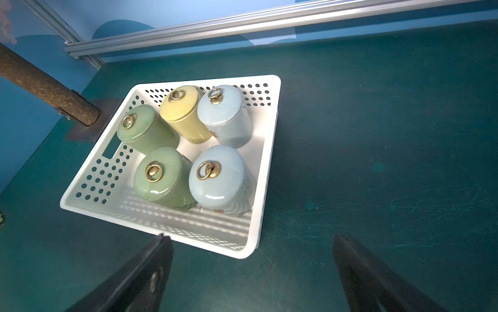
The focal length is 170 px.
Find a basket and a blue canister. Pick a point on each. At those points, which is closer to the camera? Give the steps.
Basket: pixel (99, 194), depth ≈ 33.3 cm
Blue canister: pixel (222, 111), depth ≈ 28.2 cm
Comparison: 28.2 < 33.3
Closer: blue canister
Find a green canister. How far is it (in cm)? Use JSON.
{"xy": [163, 170], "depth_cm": 25.7}
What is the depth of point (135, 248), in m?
0.307
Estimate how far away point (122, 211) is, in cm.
34.7
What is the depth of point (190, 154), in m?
0.375
